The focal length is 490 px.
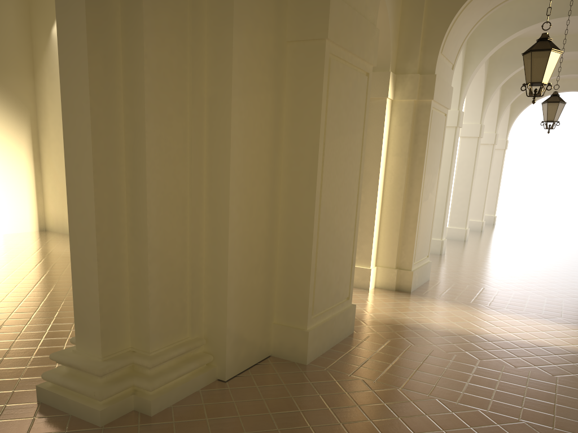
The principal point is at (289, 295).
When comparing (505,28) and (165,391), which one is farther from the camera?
(505,28)

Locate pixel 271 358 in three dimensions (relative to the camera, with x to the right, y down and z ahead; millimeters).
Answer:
(-211, 774, 6064)

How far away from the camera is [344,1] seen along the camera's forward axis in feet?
17.3

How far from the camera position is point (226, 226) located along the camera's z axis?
493cm

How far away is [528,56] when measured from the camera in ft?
21.7

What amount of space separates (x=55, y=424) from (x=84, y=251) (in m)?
1.54

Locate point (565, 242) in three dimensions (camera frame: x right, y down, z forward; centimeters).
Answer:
(1056, -201, 1885)

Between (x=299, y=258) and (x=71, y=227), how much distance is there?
246cm

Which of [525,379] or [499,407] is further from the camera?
[525,379]

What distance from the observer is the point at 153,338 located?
4731 millimetres

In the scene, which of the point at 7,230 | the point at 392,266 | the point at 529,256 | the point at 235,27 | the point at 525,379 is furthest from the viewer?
the point at 529,256

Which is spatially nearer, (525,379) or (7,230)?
(525,379)

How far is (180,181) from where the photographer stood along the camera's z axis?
15.4ft

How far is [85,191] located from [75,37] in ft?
3.94

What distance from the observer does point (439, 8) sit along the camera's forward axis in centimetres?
855

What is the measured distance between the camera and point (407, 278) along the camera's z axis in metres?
9.72

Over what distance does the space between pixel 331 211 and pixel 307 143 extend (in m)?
0.88

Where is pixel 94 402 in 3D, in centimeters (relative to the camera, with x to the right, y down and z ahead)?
(-174, 96, 443)

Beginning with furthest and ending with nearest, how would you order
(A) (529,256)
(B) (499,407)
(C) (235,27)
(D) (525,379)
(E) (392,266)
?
(A) (529,256) > (E) (392,266) > (D) (525,379) > (B) (499,407) > (C) (235,27)

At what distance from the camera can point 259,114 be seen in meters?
5.04

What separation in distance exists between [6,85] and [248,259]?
11.9 metres

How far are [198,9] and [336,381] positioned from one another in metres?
3.93

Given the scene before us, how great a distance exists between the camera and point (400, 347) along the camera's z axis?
22.0ft
